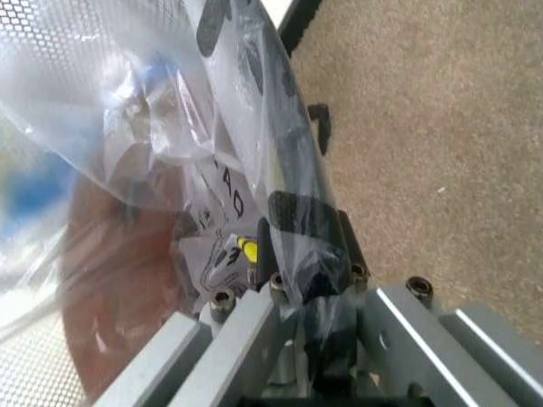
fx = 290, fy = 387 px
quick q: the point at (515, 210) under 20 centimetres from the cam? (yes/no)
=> no
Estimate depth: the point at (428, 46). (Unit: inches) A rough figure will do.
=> 15 inches
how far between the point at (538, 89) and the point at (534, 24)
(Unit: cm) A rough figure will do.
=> 6 centimetres
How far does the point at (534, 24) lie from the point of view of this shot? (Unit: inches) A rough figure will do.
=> 13 inches
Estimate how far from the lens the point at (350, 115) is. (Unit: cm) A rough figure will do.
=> 44 centimetres
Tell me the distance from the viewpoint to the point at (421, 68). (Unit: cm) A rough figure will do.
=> 39 centimetres
